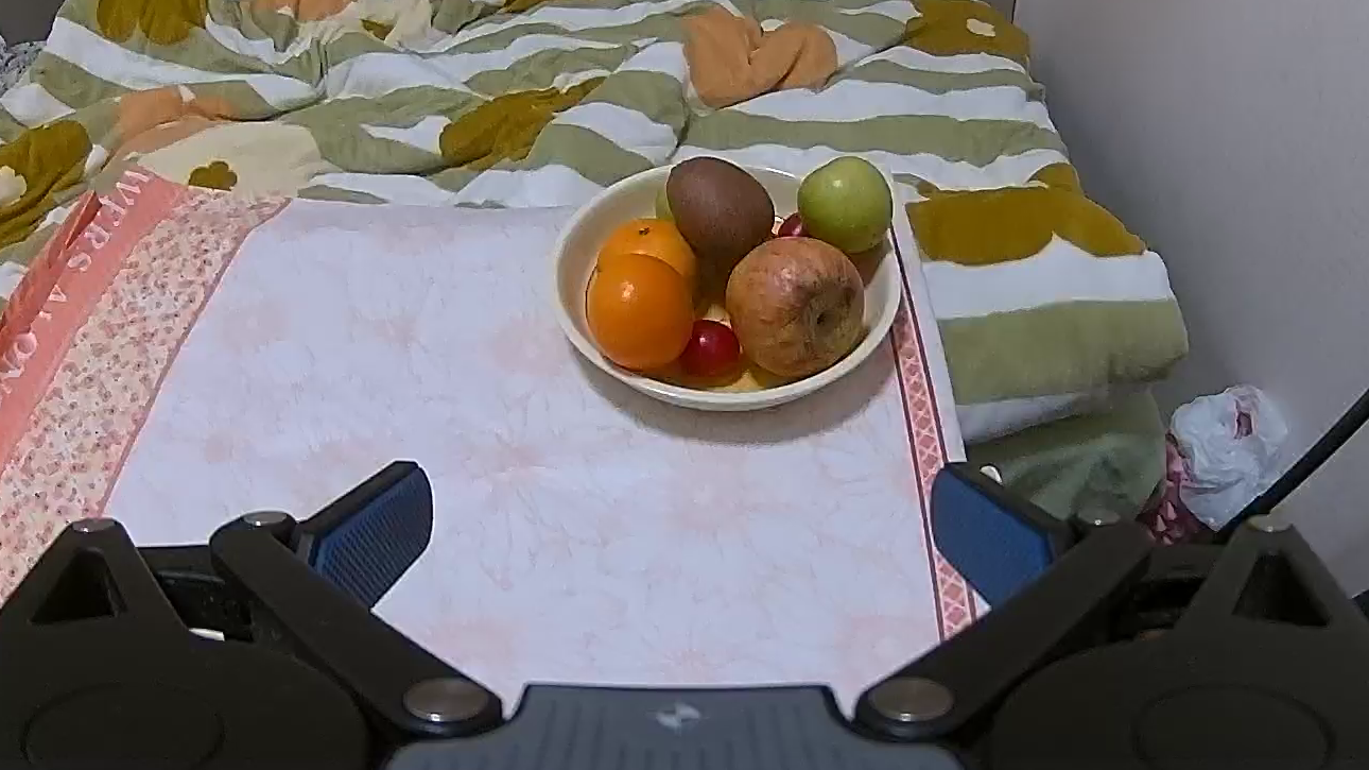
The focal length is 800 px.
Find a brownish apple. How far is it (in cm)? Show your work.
Pixel: (797, 308)
Edge pixels: (771, 239), (824, 370)
Size in the image = sqrt((824 - 771)^2 + (370 - 239)^2) = 141 px
Actual size ≈ 7.2 cm
Depth = focal length * actual size / size in the image = 800 * 7.2 / 141 = 40.9 cm
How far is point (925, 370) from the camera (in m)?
0.42
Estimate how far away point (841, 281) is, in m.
0.39
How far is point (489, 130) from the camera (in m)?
0.92
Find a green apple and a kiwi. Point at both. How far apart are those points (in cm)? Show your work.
Green apple: at (845, 204), depth ≈ 43.7 cm
Kiwi: at (715, 208), depth ≈ 43.0 cm
Gap across the image ≈ 7.3 cm
Depth gap = 43.7 - 43.0 = 0.7 cm
Straight-line distance = sqrt(gap across the image^2 + depth gap^2) = sqrt(7.3^2 + 0.7^2) = 7.3 cm
